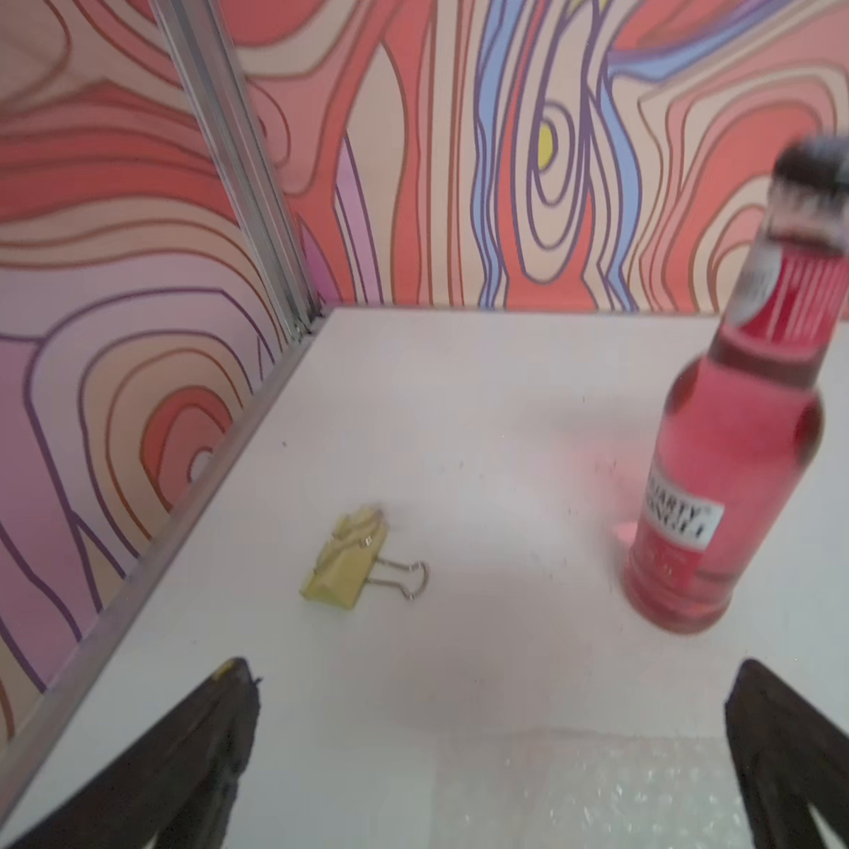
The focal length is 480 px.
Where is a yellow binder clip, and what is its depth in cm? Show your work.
Location: (347, 558)
Edge pixels: (324, 545), (420, 593)
Apparent size = sqrt((420 - 324)^2 + (593 - 545)^2) = 107 px
Physical size ≈ 6.4 cm
Distance = focal length * physical size / apparent size = 480 * 6.4 / 107 = 28.7 cm
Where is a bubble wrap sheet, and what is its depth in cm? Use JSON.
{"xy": [540, 788], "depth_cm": 20.9}
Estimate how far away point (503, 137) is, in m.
0.405
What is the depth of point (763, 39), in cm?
34.1
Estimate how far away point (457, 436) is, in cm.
35.7
